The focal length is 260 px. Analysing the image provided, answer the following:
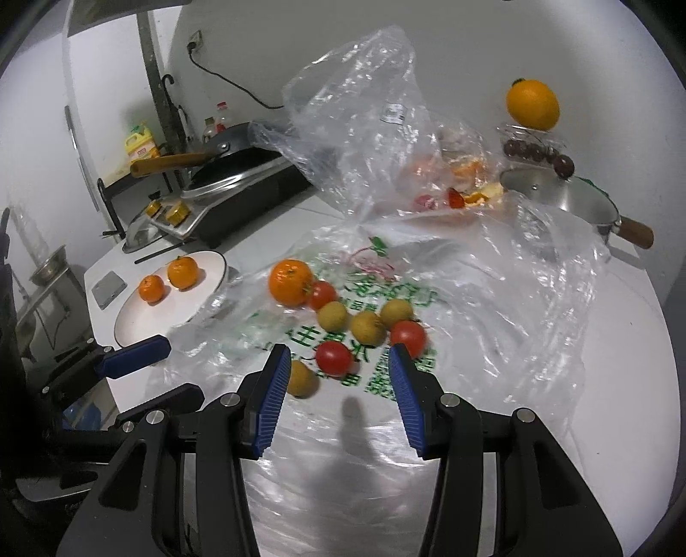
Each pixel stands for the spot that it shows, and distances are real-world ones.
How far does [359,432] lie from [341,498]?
0.05 metres

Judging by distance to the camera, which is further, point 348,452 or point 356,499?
point 348,452

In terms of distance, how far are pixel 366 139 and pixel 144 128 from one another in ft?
3.73

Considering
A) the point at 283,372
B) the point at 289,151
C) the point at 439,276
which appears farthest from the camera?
the point at 289,151

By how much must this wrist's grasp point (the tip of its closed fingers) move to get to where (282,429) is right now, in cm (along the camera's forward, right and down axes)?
(3.0, -4.0, 6.7)

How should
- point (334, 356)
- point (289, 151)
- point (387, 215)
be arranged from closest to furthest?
1. point (334, 356)
2. point (387, 215)
3. point (289, 151)

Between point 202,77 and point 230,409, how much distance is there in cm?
114.5

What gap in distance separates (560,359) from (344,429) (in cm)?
13.7

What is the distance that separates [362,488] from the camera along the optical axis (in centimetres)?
12.0

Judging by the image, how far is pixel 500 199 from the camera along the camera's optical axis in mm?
161

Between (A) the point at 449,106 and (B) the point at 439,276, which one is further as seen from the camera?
(A) the point at 449,106

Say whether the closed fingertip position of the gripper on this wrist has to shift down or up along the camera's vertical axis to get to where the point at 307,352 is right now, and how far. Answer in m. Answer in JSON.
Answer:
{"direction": "down", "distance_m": 0.023}

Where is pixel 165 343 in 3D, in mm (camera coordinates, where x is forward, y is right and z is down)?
(150, -119, 43)

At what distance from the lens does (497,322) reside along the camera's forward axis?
16.4cm

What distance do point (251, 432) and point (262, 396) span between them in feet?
0.05

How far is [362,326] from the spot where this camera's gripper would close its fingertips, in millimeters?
68

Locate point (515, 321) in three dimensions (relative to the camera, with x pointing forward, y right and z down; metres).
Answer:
(0.148, 0.119, 0.028)

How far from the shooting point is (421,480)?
0.377 feet

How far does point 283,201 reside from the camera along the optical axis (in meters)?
0.50

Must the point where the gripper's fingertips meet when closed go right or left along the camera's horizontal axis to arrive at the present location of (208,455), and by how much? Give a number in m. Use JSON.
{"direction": "left", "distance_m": 0.036}

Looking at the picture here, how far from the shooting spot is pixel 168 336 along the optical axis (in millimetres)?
209

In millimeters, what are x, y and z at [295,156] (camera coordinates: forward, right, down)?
(421, -76, -216)

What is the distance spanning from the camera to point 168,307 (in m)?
0.29

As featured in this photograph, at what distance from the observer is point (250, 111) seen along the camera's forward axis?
0.71 meters

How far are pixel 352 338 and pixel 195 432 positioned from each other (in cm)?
15.9

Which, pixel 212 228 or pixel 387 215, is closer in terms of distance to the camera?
pixel 387 215

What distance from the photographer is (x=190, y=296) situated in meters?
0.30
